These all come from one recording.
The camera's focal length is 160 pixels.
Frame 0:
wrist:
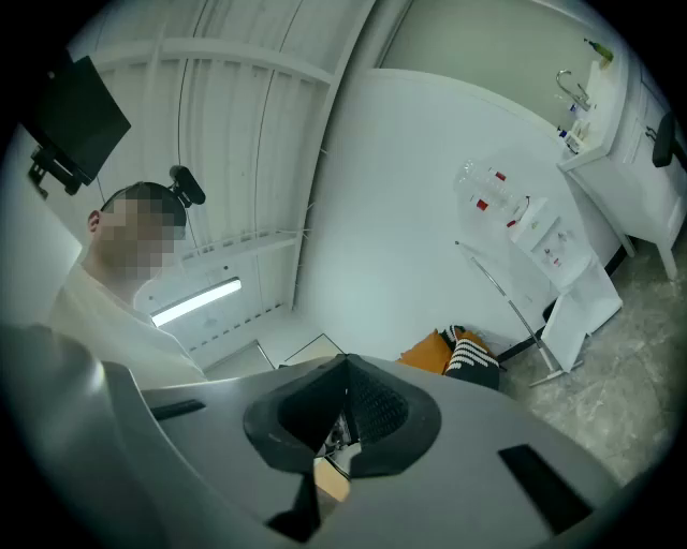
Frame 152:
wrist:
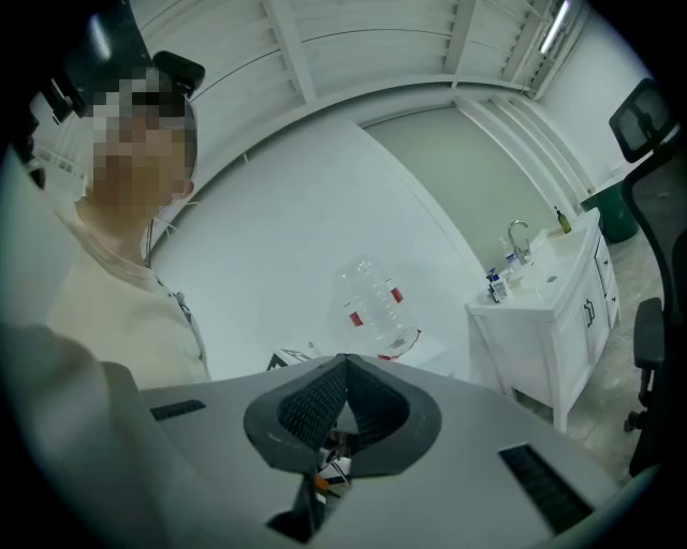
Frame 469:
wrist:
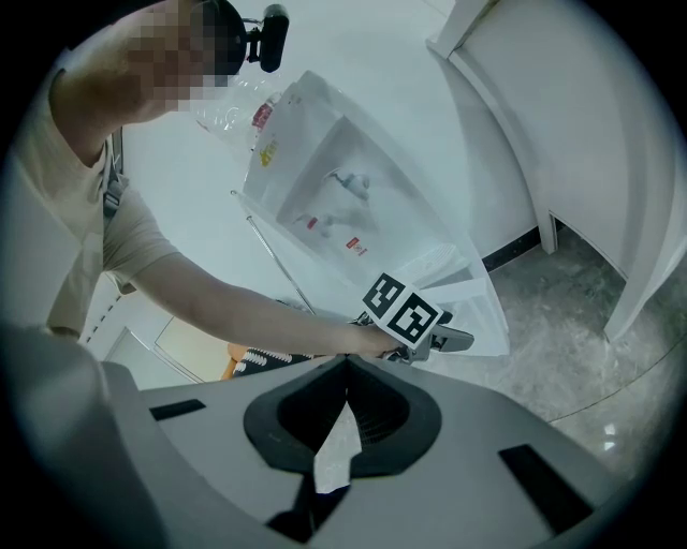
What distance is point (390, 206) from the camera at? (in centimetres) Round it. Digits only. 28
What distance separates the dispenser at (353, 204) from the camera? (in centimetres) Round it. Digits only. 30
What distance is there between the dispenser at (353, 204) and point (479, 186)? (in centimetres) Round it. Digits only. 46
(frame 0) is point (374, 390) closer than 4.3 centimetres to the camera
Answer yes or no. no
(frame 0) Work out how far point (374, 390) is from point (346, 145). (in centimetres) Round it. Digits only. 190
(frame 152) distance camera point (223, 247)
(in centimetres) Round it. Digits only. 105
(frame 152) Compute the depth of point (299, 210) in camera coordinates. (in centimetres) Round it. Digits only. 100
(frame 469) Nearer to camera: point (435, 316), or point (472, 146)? point (435, 316)
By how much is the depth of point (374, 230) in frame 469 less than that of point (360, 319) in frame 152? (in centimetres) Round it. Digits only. 31
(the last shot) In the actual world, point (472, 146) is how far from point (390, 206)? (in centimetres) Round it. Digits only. 40
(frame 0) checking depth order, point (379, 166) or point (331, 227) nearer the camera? point (379, 166)
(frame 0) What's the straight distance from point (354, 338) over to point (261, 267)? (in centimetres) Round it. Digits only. 181
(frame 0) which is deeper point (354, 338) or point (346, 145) point (354, 338)
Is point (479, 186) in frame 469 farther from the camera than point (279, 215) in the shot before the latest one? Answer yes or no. no
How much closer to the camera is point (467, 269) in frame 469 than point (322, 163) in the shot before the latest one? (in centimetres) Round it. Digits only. 71
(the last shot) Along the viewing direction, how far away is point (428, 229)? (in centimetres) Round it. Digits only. 29
